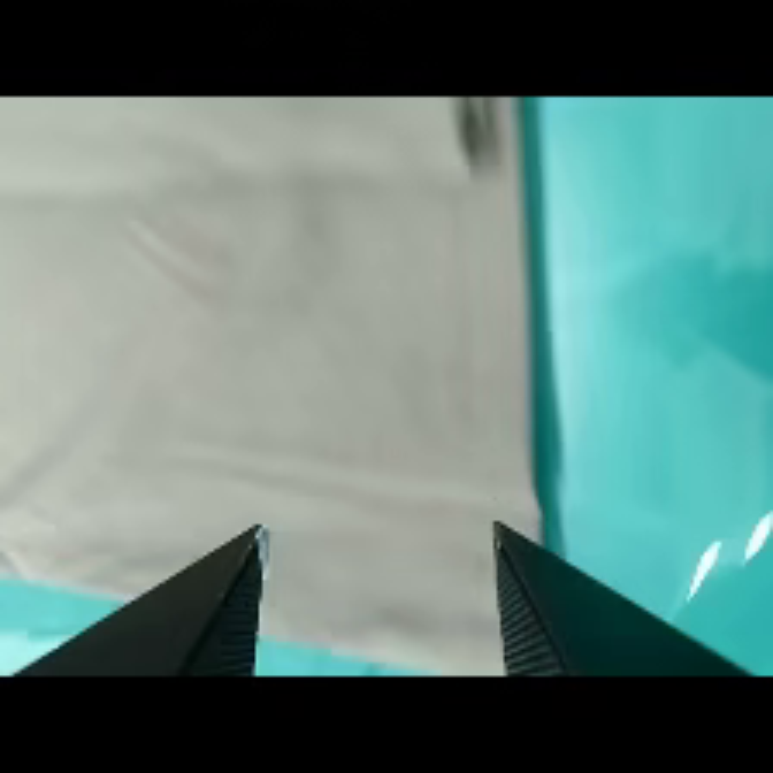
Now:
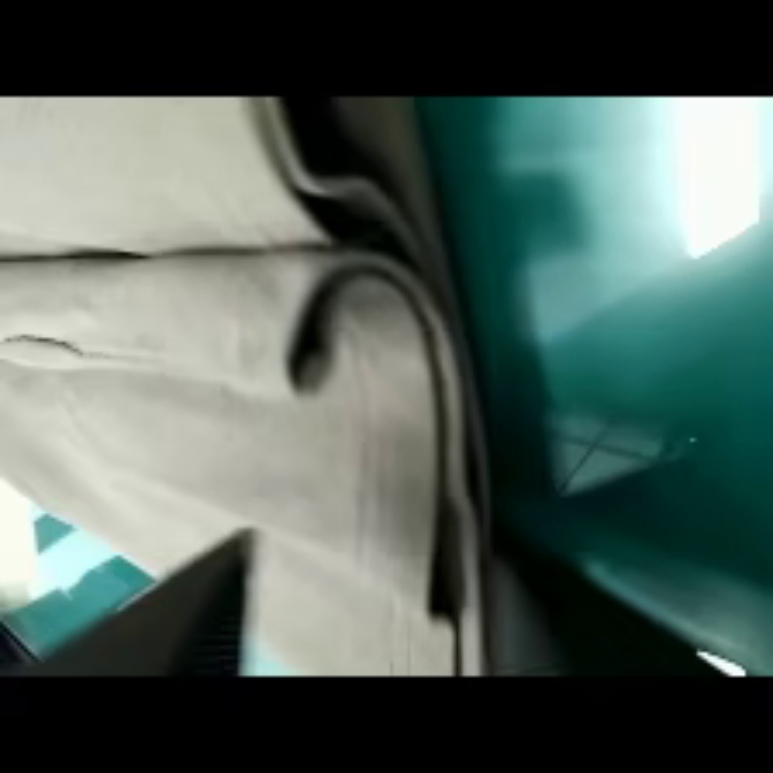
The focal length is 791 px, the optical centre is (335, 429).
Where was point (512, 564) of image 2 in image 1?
on the gripper
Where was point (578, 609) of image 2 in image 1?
on the gripper
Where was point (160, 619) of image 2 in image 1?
on the gripper
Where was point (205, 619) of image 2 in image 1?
on the gripper
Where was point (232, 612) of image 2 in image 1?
on the gripper
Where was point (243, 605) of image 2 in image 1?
on the gripper
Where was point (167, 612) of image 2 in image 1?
on the gripper
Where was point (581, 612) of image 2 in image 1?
on the gripper
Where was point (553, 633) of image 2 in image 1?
on the gripper
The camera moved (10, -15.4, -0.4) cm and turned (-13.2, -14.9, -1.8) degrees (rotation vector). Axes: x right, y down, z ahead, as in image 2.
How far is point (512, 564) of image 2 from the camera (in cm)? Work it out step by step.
Match in image 1: it moves with the camera, so can't triangulate
Estimated depth ≈ 14.5 cm
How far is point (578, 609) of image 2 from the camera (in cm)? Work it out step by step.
Match in image 1: it moves with the camera, so can't triangulate
Estimated depth ≈ 12.2 cm
